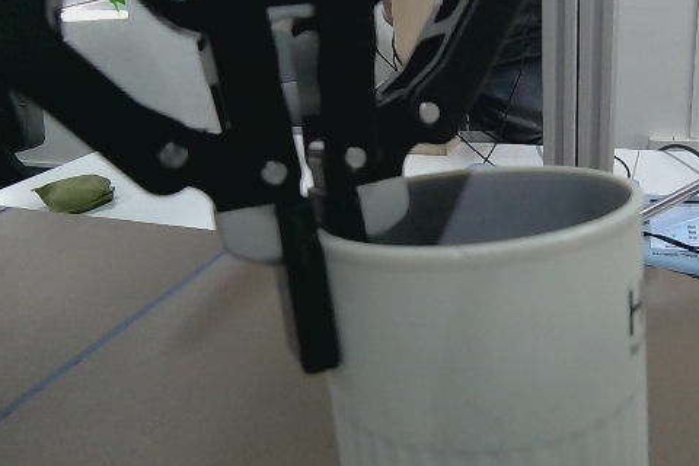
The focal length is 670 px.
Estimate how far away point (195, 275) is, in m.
0.718
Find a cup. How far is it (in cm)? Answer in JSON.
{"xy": [488, 382], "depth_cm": 13.3}
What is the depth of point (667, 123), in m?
2.473
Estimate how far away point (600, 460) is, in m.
0.145
